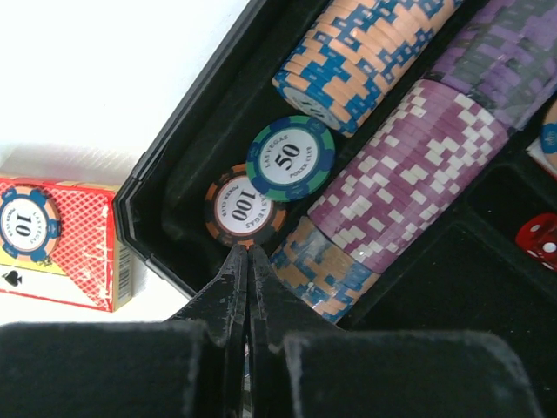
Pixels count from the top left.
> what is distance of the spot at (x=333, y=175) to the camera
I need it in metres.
0.158 m.
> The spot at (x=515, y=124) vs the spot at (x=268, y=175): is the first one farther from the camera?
Nope.
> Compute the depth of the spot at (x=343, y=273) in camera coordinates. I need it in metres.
0.144 m.
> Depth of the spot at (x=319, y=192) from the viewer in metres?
0.159 m.
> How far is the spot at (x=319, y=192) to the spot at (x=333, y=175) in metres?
0.009 m.
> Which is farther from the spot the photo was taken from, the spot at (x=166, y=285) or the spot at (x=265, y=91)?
The spot at (x=166, y=285).
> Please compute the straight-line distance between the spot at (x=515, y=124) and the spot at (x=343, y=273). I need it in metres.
0.079 m.
